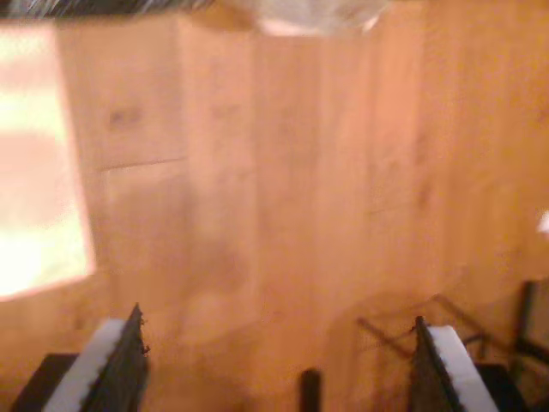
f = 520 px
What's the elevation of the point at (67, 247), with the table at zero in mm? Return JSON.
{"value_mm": 32}

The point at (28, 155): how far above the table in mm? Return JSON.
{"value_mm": 36}

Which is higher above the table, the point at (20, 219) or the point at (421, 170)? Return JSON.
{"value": "point at (20, 219)"}

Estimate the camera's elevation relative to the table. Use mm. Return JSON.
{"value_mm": 355}

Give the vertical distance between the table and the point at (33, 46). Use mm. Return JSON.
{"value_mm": 40}

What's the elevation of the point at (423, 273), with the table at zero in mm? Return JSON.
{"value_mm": 0}

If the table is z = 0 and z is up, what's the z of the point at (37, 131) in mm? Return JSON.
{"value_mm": 36}

